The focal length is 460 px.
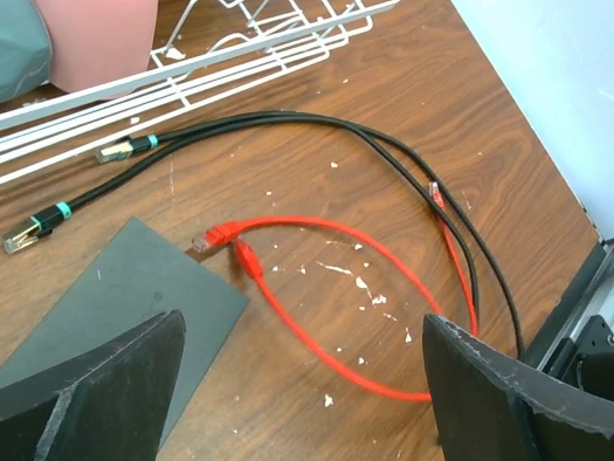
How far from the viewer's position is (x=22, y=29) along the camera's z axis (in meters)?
0.26

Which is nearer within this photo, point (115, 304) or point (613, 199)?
point (115, 304)

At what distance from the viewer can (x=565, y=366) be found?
49.5cm

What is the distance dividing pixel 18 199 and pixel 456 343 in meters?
0.30

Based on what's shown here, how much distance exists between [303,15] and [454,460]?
46.7 centimetres

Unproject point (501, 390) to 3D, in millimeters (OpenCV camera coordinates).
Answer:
(36, 30, 82)

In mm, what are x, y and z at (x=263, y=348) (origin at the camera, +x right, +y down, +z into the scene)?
(-33, 90, 349)

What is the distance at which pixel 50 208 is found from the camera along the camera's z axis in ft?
0.99

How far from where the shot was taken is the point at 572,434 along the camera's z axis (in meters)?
0.06

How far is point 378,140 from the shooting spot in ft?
1.60

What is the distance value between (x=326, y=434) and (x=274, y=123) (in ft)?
0.90

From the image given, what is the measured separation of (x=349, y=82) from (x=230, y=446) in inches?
14.69

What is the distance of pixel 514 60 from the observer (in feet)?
2.28

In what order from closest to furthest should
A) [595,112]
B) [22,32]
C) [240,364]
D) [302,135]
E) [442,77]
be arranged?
[22,32]
[240,364]
[302,135]
[442,77]
[595,112]

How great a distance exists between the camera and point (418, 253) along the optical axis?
46.1 cm

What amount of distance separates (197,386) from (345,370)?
0.12 meters

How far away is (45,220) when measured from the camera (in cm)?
29.6

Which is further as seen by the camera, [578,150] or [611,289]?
[578,150]

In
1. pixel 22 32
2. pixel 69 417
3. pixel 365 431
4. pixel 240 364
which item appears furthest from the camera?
pixel 365 431

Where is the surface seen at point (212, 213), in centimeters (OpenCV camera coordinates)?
(-7.5, -1.3, 36.6)

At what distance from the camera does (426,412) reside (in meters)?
0.40

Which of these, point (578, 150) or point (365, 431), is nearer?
point (365, 431)

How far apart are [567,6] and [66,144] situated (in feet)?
2.13
